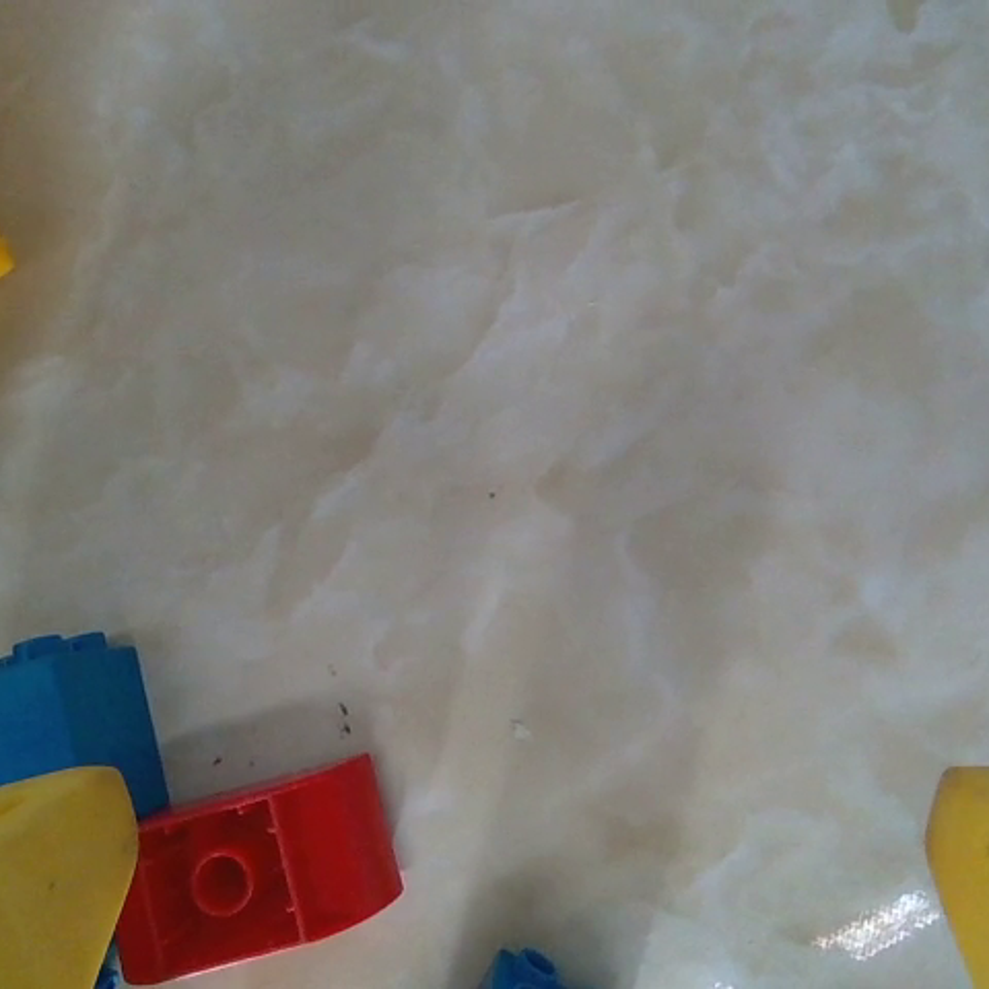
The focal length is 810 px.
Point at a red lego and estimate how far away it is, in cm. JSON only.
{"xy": [250, 874], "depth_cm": 16.6}
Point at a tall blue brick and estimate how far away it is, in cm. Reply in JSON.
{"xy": [58, 705], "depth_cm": 16.3}
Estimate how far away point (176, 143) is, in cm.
21.0
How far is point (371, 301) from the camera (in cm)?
20.2
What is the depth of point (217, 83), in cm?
21.2
